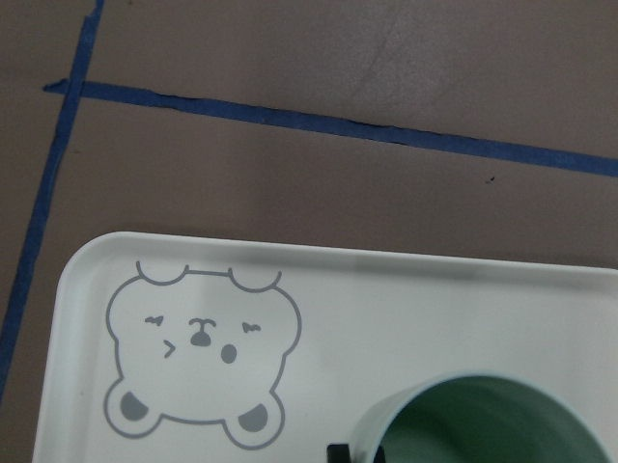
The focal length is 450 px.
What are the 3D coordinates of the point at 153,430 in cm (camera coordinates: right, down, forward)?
(-8.0, 10.2, 22.7)

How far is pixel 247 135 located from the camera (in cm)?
25.0

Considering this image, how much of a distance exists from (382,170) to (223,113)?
0.311 feet

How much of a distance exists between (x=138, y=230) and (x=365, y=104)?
14.3 centimetres

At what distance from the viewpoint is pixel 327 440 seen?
22.4 centimetres

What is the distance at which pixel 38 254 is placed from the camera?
243 millimetres

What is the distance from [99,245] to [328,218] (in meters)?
0.121

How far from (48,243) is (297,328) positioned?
0.144 metres

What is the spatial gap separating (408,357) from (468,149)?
116 millimetres

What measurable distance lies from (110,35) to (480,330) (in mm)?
265

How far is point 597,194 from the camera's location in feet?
0.786

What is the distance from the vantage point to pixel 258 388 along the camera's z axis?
0.229 m

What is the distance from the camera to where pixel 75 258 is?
0.758 ft

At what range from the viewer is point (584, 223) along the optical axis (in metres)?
0.237

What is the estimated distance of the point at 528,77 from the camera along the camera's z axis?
9.85 inches

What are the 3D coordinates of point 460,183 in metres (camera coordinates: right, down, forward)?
(0.081, -0.025, 0.242)

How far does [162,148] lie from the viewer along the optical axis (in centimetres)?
25.0

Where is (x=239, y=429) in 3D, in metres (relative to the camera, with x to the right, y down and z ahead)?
(-0.036, 0.101, 0.226)

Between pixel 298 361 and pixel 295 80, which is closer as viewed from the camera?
pixel 298 361

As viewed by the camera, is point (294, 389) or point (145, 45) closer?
point (294, 389)
